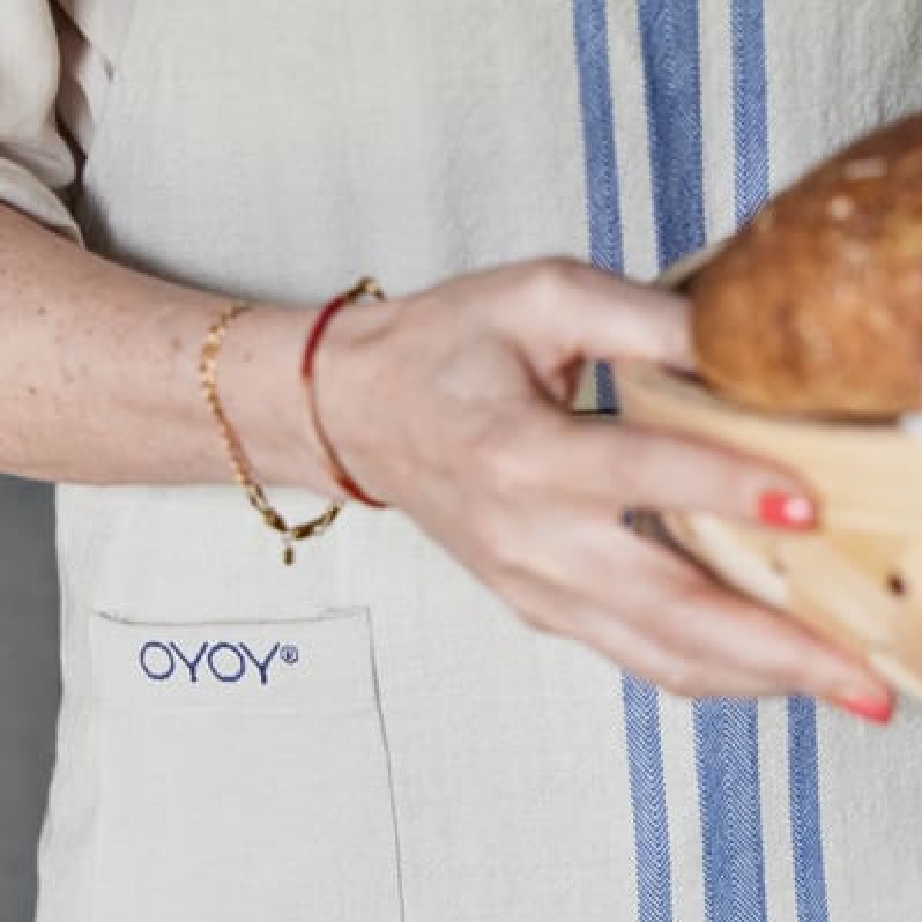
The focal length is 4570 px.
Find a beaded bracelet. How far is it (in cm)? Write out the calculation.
Pixel: (236, 447)
Edges: (206, 331), (294, 560)
Apparent span = √((294 − 206)² + (560 − 331)²) = 245 px
Physical span ≈ 8.0 cm
Depth = focal length × physical span / apparent span = 4570 × 8.0 / 245 = 149.2 cm
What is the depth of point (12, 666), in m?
2.044
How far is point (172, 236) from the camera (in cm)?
161.2
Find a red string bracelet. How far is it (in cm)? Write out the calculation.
Pixel: (313, 405)
Edges: (336, 296), (340, 493)
Apparent span = √((340 − 336)² + (493 − 296)²) = 197 px
Physical span ≈ 6.2 cm
Depth = focal length × physical span / apparent span = 4570 × 6.2 / 197 = 143.8 cm
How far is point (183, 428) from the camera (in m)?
1.480
